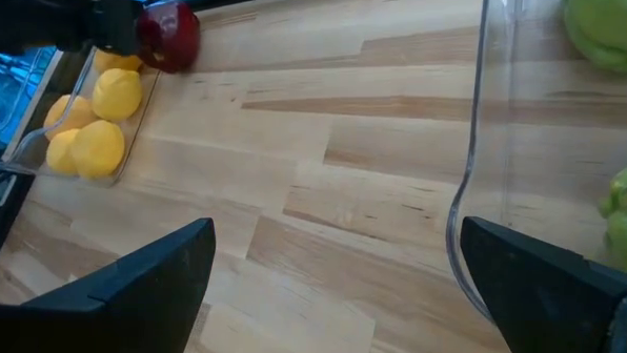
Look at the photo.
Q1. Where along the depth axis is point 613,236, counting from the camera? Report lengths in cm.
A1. ~14.9 centimetres.

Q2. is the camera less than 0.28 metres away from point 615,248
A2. Yes.

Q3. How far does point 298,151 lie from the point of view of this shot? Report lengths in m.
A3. ~0.290 metres.

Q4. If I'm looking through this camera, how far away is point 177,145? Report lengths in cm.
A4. ~37.7 centimetres.

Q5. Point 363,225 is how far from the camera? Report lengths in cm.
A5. ~24.1 centimetres.

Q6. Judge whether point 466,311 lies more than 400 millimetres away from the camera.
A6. No.

